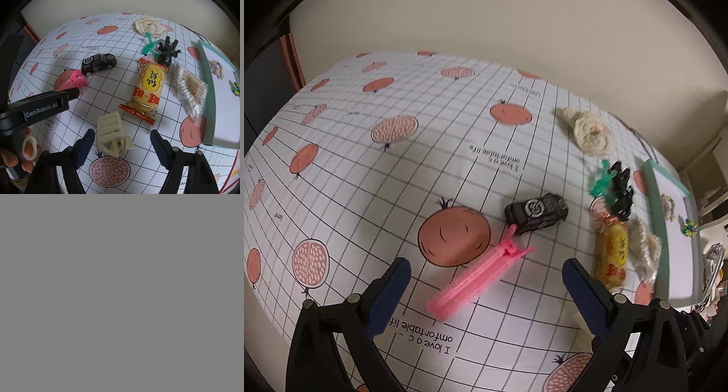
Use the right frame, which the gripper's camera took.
Where along the depth axis is the yellow snack packet at x=611, y=253, counting from the camera? Give it in meters. Answer in a sentence.
Answer:
The camera sees the yellow snack packet at x=611, y=253 at a depth of 0.166 meters.
Along the camera's optical axis, how much farther is the tabletop at x=364, y=181 than the pink hair clip at x=476, y=278? Give it in meters. Answer in a sentence.
Answer:
The additional distance from the camera to the tabletop at x=364, y=181, beyond the pink hair clip at x=476, y=278, is 0.046 meters.
How much distance separates the camera from the black toy car at x=536, y=212? Give it in meters. Answer in a sentence.
Answer:
Seen from the camera, the black toy car at x=536, y=212 lies at a depth of 0.170 meters.
How much extra depth does point x=492, y=150 have over point x=358, y=254? Give it in meters. Answer in a sentence.
Answer:
The additional distance from the camera to point x=492, y=150, beyond point x=358, y=254, is 0.078 meters.
How much farther than point x=361, y=255 is point x=635, y=210 from the camera? Give it in meters. Answer in a sentence.
Answer:
The depth gap between point x=361, y=255 and the farther point x=635, y=210 is 0.078 meters.
